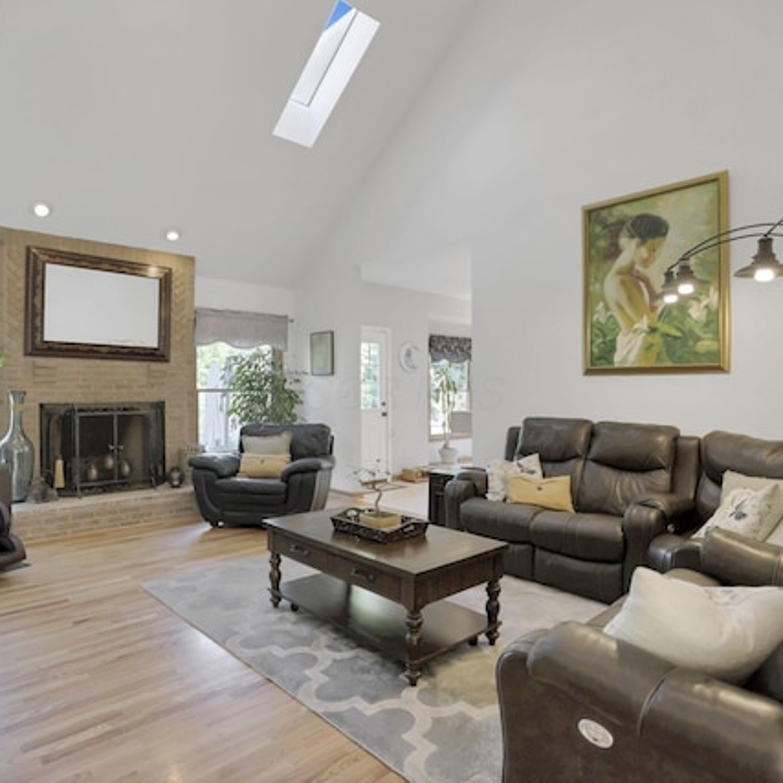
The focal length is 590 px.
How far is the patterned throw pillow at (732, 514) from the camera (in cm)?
277.0
